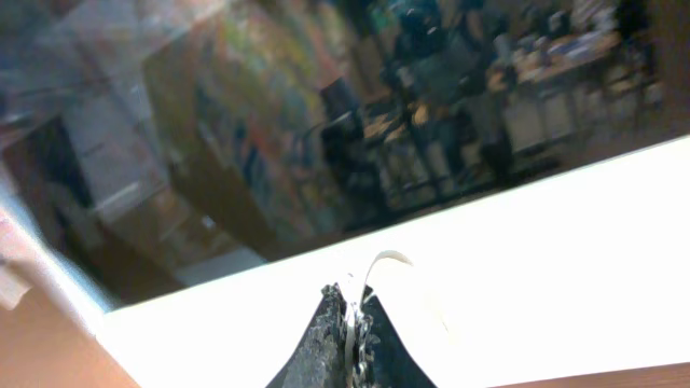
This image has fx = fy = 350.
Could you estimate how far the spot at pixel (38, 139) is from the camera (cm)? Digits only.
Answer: 74.9
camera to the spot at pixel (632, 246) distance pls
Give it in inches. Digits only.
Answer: 19.8
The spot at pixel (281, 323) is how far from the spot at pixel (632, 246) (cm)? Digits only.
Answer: 61.8
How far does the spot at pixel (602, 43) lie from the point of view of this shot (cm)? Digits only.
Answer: 49.4
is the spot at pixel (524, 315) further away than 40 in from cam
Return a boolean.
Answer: False
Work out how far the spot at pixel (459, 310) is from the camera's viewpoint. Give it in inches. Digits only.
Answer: 24.2
